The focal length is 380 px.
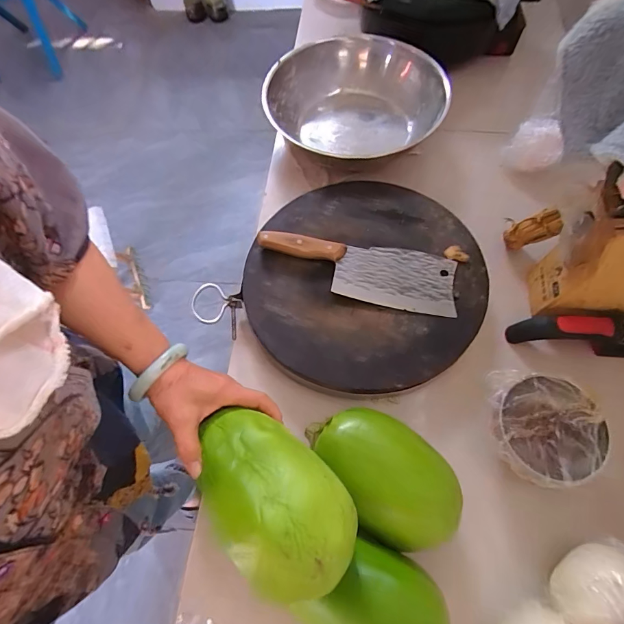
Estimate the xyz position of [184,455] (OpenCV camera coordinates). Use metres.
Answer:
(-0.122, 0.138, 0.365)

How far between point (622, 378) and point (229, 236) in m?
1.277

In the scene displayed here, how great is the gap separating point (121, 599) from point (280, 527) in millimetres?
1035

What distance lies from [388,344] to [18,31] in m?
2.300

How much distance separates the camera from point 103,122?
1.835 metres

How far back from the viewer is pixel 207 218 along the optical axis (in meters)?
1.561

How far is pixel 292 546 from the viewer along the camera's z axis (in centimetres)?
27.9

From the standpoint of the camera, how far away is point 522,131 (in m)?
0.633

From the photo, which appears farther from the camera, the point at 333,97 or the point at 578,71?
the point at 333,97

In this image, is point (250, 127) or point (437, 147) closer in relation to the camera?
point (437, 147)

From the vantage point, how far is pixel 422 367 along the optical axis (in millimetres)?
478

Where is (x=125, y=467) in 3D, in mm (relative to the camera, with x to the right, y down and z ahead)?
(-204, 170, 419)

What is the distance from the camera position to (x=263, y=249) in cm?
56.4

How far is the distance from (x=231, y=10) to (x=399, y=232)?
6.401ft

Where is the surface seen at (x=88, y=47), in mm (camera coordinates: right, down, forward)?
(-1091, -1288, 1927)

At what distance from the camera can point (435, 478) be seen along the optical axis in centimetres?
36.1

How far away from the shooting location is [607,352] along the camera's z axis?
0.506 meters

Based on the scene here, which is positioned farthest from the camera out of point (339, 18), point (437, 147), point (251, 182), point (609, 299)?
point (251, 182)

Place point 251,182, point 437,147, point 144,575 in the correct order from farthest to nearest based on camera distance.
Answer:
point 251,182 → point 144,575 → point 437,147

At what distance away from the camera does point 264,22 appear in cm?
185.7

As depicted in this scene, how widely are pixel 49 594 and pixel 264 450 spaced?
0.639 feet

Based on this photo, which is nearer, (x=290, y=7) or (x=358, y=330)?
(x=358, y=330)

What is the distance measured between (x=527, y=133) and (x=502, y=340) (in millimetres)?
355
